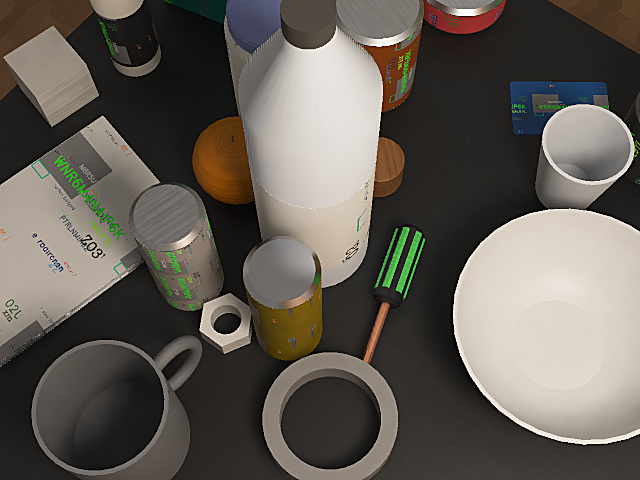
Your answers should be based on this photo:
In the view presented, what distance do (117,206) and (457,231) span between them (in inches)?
11.23

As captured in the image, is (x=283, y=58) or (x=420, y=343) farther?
(x=420, y=343)

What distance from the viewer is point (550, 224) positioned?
0.731m

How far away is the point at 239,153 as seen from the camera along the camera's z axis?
74.1cm

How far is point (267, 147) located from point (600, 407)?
0.339 m

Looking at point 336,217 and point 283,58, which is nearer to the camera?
point 283,58

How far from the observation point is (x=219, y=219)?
0.790 metres

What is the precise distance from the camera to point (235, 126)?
75.1 cm

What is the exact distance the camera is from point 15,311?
0.750 m

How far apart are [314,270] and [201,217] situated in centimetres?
8.8

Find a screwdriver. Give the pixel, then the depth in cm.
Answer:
(395, 277), 74.3 cm

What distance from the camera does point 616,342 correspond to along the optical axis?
739 mm

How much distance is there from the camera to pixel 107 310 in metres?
0.759

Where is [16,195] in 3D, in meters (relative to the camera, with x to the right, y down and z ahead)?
(-0.255, -0.037, 0.790)

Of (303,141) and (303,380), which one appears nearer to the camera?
(303,141)

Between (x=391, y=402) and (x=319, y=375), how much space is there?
0.062 metres

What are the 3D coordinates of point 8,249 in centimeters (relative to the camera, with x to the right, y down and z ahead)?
(-25.6, 0.8, 77.1)

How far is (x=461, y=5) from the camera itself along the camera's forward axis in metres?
0.831

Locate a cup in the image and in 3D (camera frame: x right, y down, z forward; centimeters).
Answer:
(581, 156), at (22.0, -7.0, 79.0)
